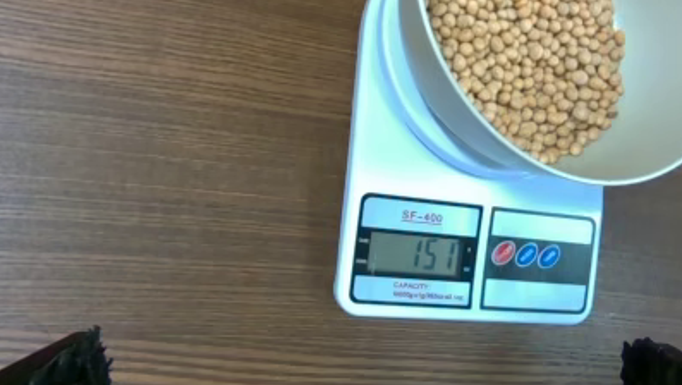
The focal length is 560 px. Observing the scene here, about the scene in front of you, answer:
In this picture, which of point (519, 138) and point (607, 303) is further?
point (607, 303)

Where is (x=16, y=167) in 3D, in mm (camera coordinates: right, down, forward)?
(-148, -12, 264)

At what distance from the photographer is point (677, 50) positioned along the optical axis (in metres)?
0.27

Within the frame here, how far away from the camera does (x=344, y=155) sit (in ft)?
0.99

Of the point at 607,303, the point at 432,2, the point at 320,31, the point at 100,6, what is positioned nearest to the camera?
the point at 432,2

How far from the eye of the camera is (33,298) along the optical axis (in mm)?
261

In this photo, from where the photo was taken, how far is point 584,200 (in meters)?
0.31

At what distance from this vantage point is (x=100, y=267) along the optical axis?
0.27 m

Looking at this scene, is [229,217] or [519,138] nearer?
[519,138]

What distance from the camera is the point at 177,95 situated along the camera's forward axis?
283 millimetres

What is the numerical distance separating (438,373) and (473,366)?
21 millimetres

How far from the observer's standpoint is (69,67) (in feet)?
0.89

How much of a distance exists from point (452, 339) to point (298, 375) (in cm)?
8.6

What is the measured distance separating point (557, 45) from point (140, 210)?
0.22m

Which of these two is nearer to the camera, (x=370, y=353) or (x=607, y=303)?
(x=370, y=353)

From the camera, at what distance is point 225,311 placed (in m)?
0.28

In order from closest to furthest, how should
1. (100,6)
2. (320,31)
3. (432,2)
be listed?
1. (432,2)
2. (100,6)
3. (320,31)

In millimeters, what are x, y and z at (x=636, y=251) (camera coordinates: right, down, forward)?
(187, 38, 341)

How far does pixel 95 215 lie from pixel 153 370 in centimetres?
7.8

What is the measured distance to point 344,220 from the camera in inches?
11.05

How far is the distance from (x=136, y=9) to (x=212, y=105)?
0.06 metres

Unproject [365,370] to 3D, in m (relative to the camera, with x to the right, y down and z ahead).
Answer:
(0.013, 0.093, 0.295)

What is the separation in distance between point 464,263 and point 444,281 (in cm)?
1.4
